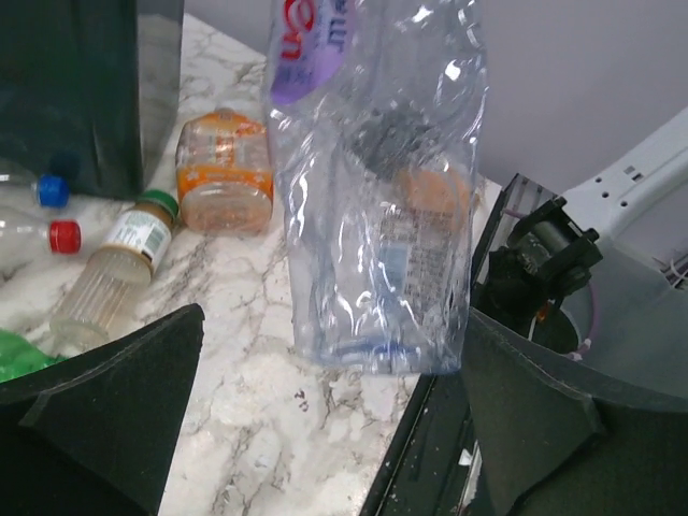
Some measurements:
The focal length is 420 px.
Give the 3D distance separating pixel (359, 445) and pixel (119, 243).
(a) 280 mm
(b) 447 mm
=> a
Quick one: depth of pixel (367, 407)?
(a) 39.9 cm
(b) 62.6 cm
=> a
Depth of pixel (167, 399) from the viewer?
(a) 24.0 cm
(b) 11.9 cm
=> b
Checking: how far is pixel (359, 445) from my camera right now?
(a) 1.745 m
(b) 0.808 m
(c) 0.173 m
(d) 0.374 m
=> d
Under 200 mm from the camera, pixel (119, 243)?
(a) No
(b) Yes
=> a
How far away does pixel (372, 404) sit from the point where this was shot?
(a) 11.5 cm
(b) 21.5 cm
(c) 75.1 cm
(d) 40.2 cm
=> d
